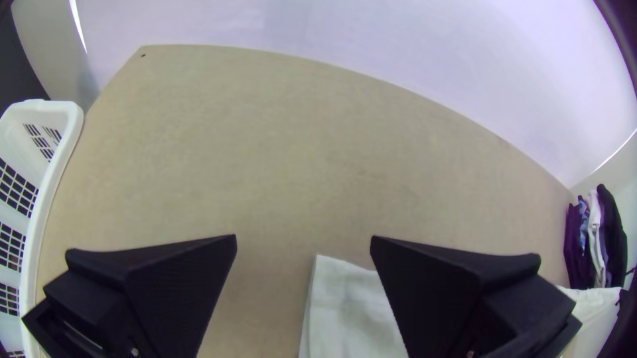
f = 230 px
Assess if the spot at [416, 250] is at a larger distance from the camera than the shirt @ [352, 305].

no

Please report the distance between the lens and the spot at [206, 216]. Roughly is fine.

15cm

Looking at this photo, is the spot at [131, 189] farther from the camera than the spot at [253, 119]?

no

